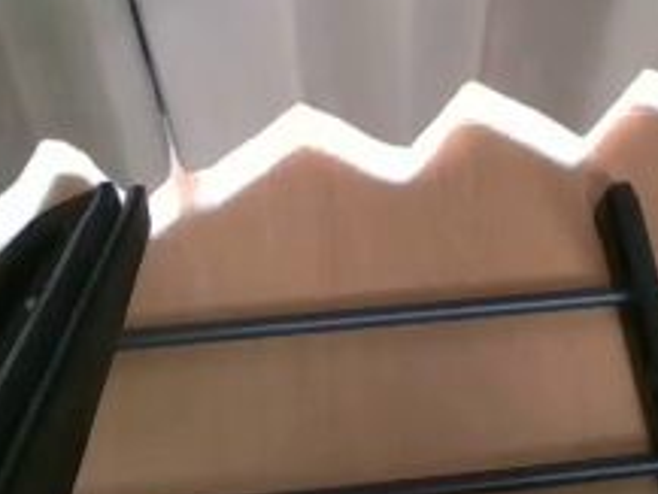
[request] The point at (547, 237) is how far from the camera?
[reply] 38.6 inches
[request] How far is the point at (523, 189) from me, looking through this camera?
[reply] 39.9 inches
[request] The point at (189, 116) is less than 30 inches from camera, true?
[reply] no
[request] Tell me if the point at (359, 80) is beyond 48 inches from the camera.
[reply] no
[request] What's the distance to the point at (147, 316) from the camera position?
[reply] 37.5 inches
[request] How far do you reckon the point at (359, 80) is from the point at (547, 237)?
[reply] 9.6 inches
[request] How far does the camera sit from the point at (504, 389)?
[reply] 35.1 inches
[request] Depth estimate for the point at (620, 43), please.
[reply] 36.1 inches
